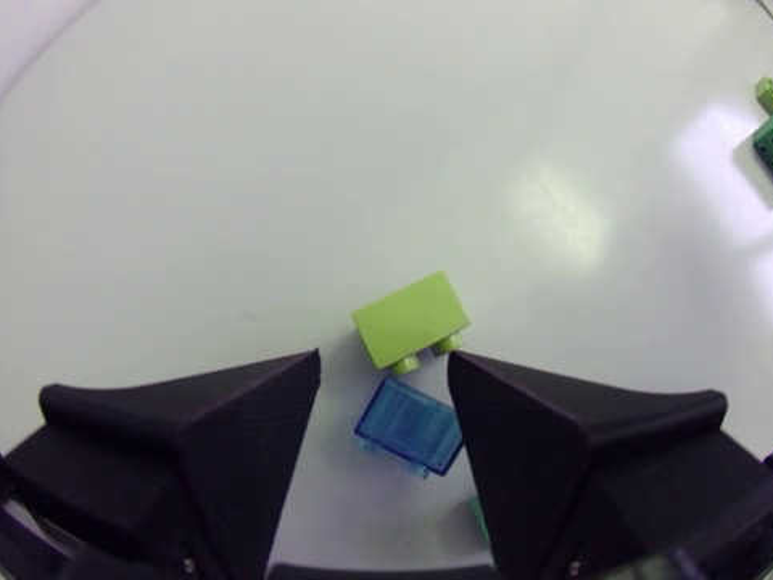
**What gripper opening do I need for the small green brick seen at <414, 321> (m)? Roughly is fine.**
roughly 0.02 m

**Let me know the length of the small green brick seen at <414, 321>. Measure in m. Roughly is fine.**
About 0.03 m, I think.

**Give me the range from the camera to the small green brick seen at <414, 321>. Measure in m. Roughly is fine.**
That's 0.11 m.

